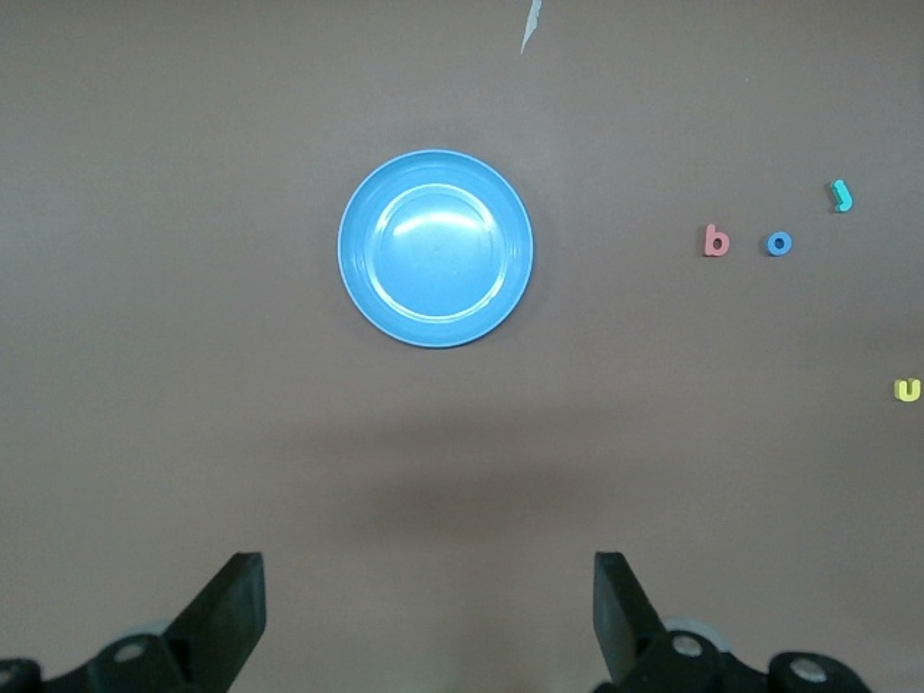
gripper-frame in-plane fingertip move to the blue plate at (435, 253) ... left by 0.9 in, up by 5.1 in
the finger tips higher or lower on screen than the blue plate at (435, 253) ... lower
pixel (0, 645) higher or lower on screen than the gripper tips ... lower
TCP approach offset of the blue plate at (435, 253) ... 16.9 in
